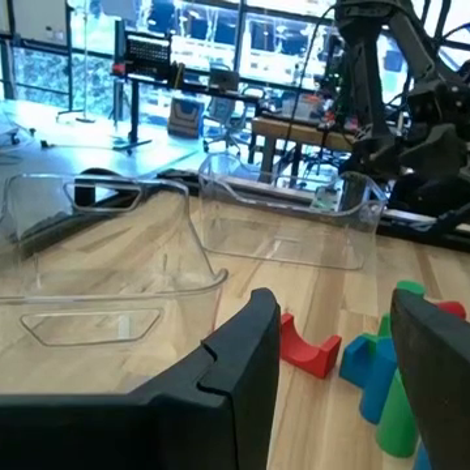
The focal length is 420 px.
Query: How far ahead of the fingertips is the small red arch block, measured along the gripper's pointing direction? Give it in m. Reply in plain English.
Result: 0.215 m from the fingertips.
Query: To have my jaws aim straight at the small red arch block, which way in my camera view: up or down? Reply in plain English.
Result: Looks like down.
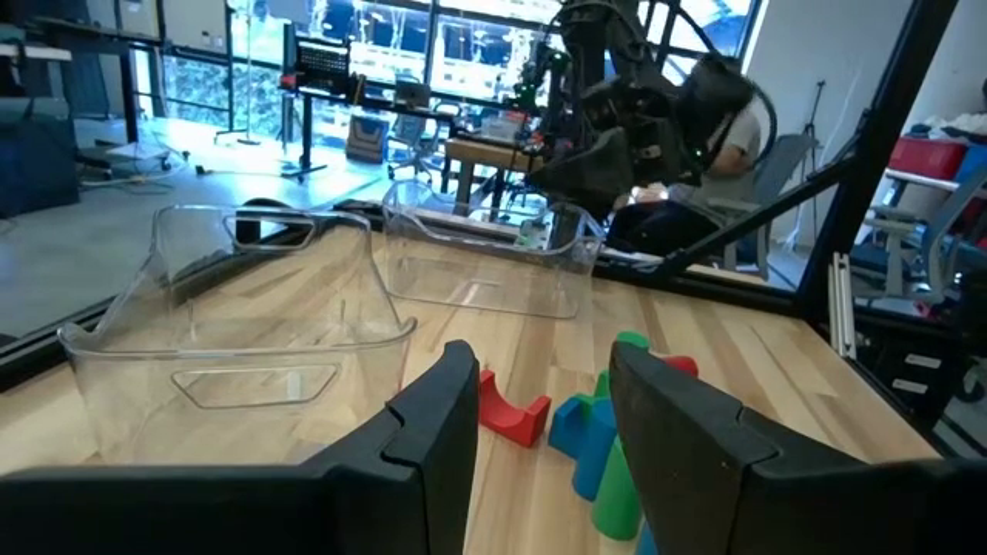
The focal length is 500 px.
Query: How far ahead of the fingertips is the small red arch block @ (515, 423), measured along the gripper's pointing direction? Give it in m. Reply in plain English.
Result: 0.215 m from the fingertips.
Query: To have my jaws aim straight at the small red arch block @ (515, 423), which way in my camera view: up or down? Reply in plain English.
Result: Looks like down.
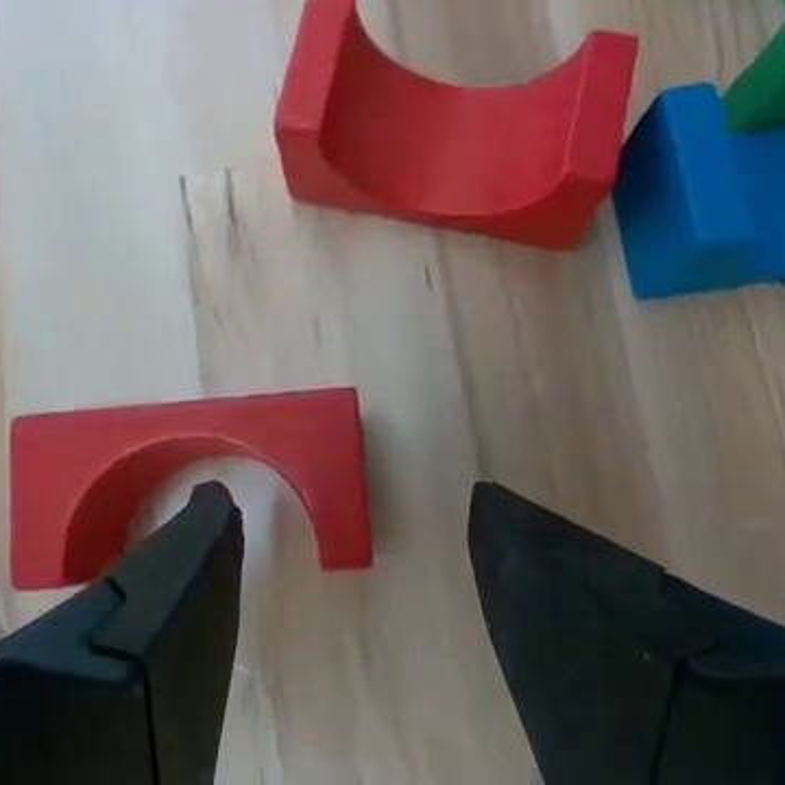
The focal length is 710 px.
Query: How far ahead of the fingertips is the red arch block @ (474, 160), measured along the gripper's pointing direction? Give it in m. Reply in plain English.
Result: 0.051 m from the fingertips.
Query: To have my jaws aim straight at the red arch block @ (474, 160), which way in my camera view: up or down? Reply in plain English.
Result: Looks like up.
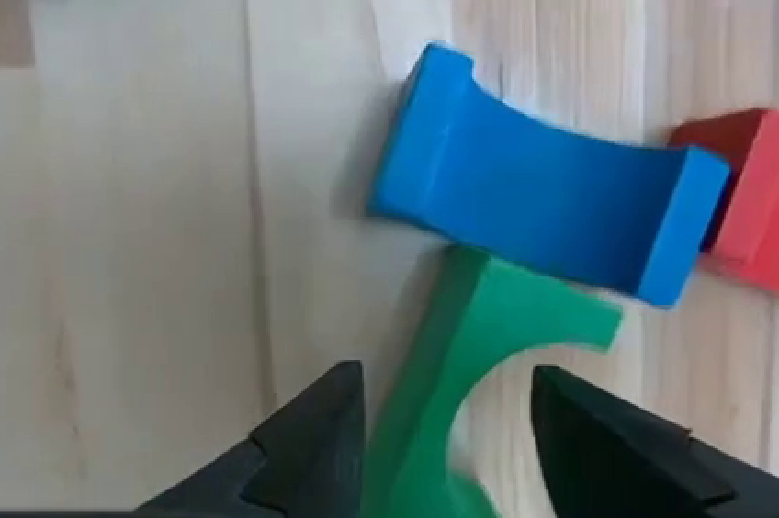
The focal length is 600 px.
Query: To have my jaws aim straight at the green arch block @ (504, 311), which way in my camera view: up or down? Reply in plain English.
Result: Looks like up.
